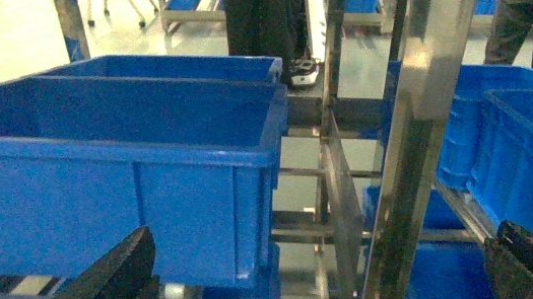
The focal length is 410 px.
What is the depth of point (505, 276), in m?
0.094
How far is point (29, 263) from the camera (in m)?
0.469
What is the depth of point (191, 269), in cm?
45.8
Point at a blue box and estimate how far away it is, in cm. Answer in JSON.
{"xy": [69, 163], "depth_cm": 40.7}
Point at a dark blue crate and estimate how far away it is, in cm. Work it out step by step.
Position in the image: (238, 70)
Edges: (69, 64), (281, 69)
Apparent size = √((281 − 69)² + (69 − 64)²) = 212 px
Actual size ≈ 49.0 cm
Distance = focal length × actual size ÷ apparent size = 410 × 49.0 ÷ 212 = 94.8 cm
